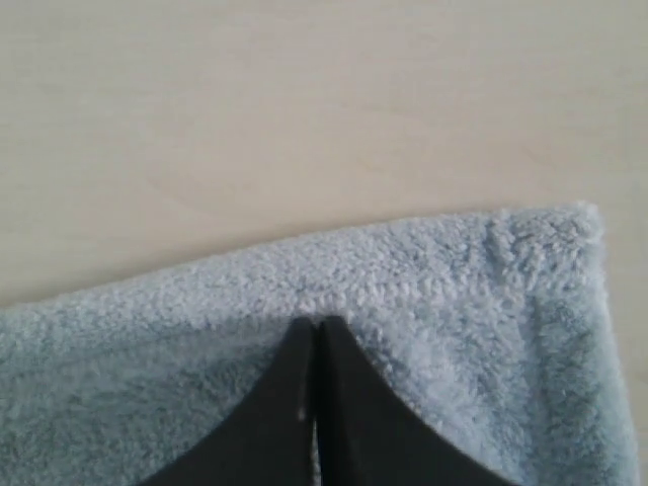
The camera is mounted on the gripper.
Measured in 3D, the distance from the point at 541,14 to the point at 327,69 is 2.2 inches.
Between the point at 541,14 and the point at 358,454, the one that lies farther from the camera is the point at 541,14.
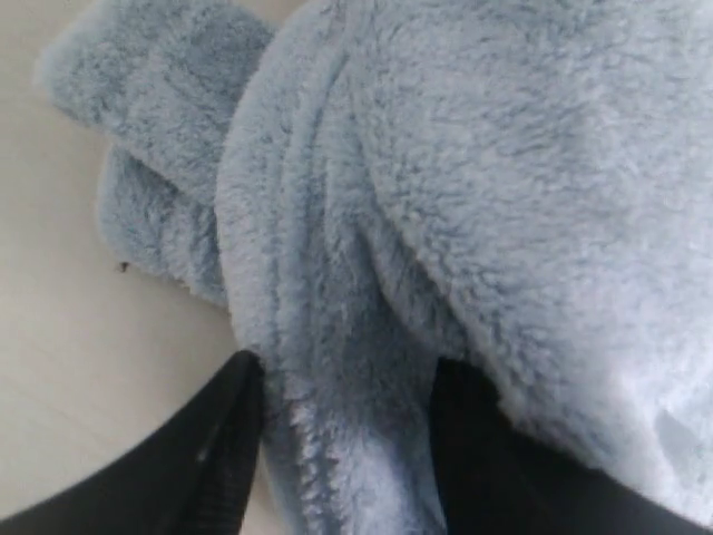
Measured in 3D, the distance from the point at 618,85 to the point at 377,117 is 1.5 inches.
Between the point at 347,297 and the point at 29,87, the one that lies farther from the camera is the point at 29,87.
